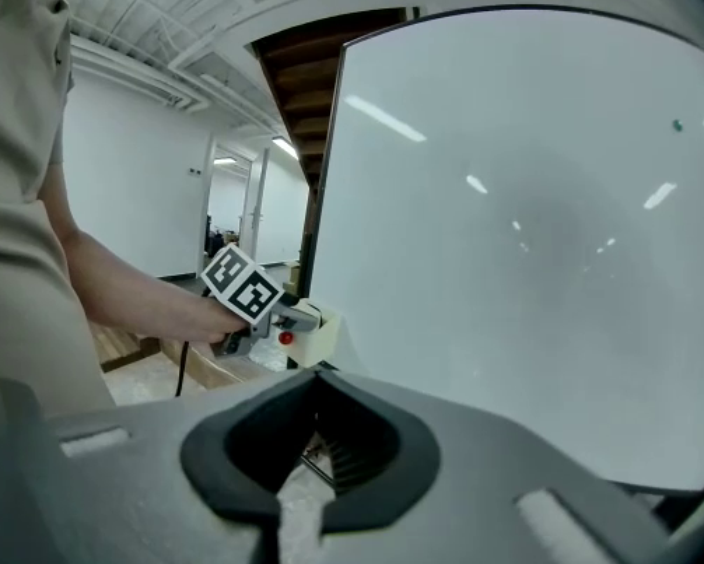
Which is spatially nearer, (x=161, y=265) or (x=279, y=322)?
(x=279, y=322)

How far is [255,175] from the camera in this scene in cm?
278.6

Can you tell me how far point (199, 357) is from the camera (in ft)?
3.761

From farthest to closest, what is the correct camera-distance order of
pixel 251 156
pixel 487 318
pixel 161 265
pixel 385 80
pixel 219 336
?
pixel 251 156 > pixel 161 265 > pixel 385 80 > pixel 487 318 > pixel 219 336

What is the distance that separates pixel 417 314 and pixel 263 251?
4030 millimetres

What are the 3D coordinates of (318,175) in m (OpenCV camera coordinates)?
(-0.415, -1.405, 2.552)

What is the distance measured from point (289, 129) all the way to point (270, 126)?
1051 mm

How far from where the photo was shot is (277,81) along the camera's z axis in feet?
4.522

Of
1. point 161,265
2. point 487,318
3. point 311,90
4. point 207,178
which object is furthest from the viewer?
point 207,178

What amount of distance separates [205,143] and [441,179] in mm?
3263

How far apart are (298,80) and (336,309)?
6.866ft

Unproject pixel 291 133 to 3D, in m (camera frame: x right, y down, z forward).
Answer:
(-0.608, -1.609, 1.902)

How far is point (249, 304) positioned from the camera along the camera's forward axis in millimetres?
245

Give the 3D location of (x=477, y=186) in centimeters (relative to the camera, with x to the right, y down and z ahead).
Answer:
(21.4, -15.3, 31.4)

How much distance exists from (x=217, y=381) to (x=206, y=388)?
0.658ft

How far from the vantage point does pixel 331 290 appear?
0.502 metres

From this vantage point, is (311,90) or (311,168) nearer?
(311,90)

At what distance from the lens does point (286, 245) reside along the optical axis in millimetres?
4652

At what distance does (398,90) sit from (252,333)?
0.548 metres

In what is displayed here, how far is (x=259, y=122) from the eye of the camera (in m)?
2.301

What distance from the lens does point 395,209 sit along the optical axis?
0.398m

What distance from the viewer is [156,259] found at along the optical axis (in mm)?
1887
